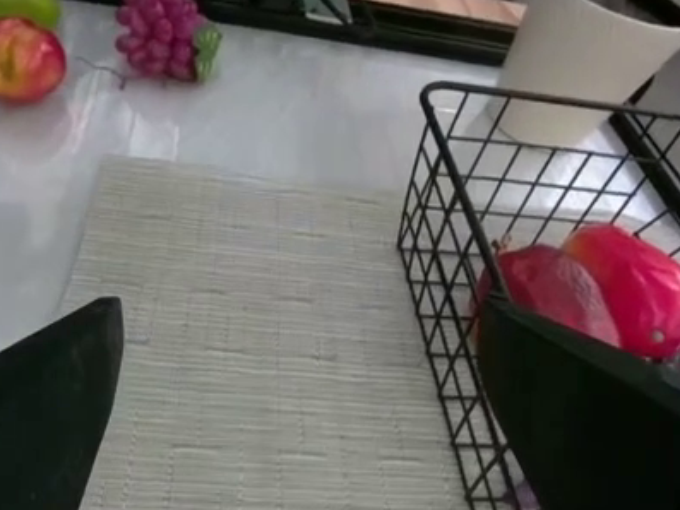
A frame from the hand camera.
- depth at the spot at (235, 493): 270 millimetres
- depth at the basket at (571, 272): 339 millimetres
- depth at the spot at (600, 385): 80 millimetres
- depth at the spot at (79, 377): 81 millimetres
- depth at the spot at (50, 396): 72 millimetres
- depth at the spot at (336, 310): 360 millimetres
